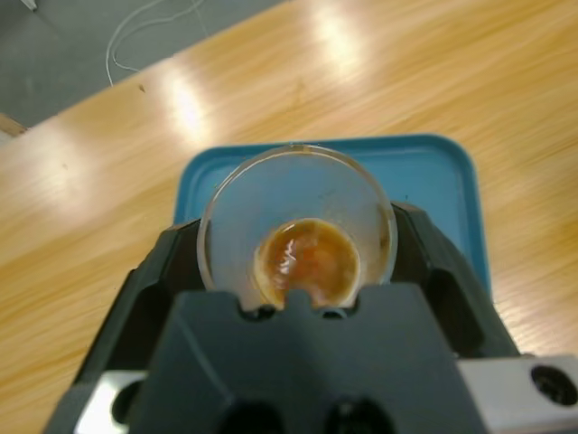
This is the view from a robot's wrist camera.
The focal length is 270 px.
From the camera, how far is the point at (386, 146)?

It's about 22.1 centimetres away.

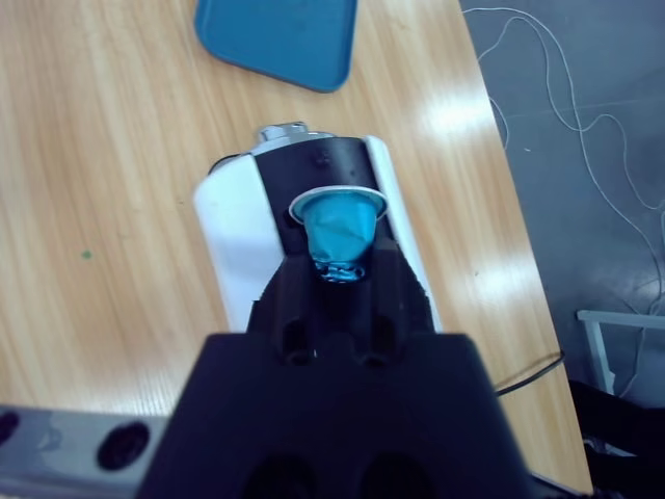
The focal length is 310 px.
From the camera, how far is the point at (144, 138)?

It's about 29.8 centimetres away.

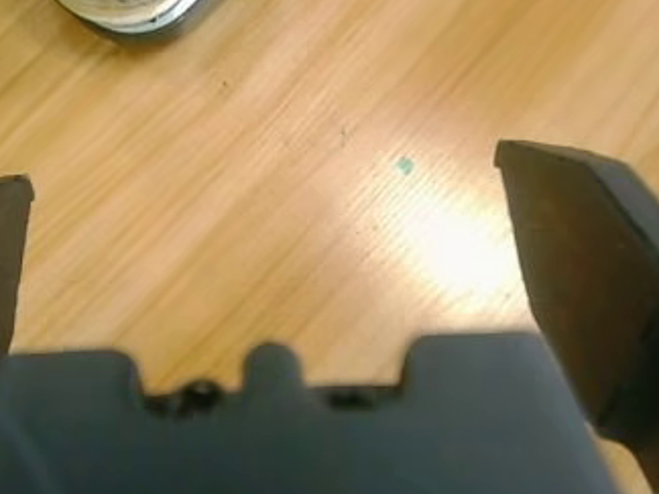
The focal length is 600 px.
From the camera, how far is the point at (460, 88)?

It's about 29.8 centimetres away.

